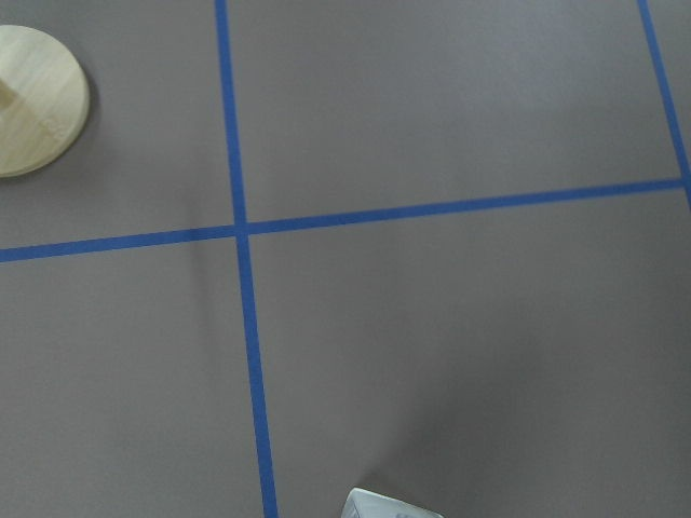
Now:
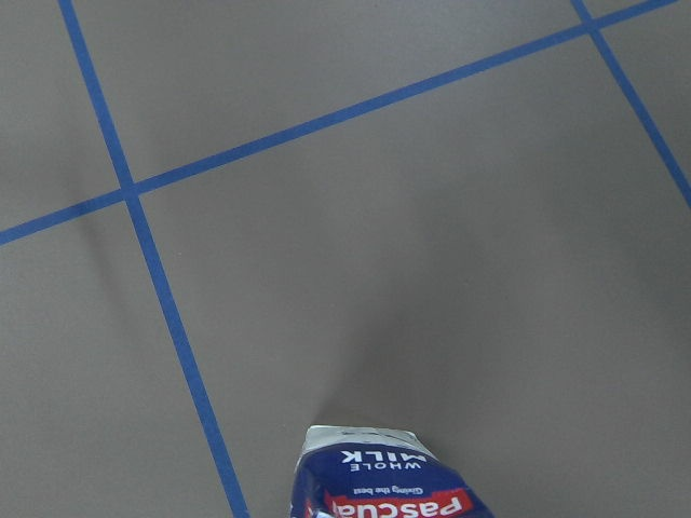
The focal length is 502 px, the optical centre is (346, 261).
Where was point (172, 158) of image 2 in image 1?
[286, 208]
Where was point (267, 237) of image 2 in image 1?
[354, 304]
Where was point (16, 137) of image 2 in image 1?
[150, 152]
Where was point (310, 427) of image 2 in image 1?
[353, 489]
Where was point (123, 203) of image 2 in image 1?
[233, 239]
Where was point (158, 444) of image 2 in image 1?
[215, 469]
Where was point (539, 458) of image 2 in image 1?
out of view
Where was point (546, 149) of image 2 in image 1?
[620, 287]
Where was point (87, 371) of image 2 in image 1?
[168, 386]
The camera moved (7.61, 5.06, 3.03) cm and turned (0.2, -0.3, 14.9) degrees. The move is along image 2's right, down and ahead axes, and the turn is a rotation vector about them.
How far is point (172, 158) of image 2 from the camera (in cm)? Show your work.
In image 1: (286, 208)
Lens distortion: small
Without the rotation = (286, 208) rotated by (-0.2, 0.3, -14.9) degrees = (277, 227)
Parallax in x = 277 - 172 = 105 px
Pixels from centre = 277 - 346 = -69 px
Depth = (focal length * move right - pixels from centre * move ahead) / parallax = (502 * 7.61 - (-69) * 3.03) / 105 = (3820.22 - (-209.07)) / 105 = 4029.29 / 105 = 38.4 cm
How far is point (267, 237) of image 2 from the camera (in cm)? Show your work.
In image 1: (354, 304)
Lens distortion: small
Without the rotation = (354, 304) rotated by (-0.2, 0.3, -14.9) degrees = (368, 302)
Parallax in x = 368 - 267 = 101 px
Pixels from centre = 368 - 346 = 22 px
Depth = (focal length * move right - pixels from centre * move ahead) / parallax = (502 * 7.61 - 22 * 3.03) / 101 = (3820.22 - 66.66) / 101 = 3753.56 / 101 = 37.2 cm
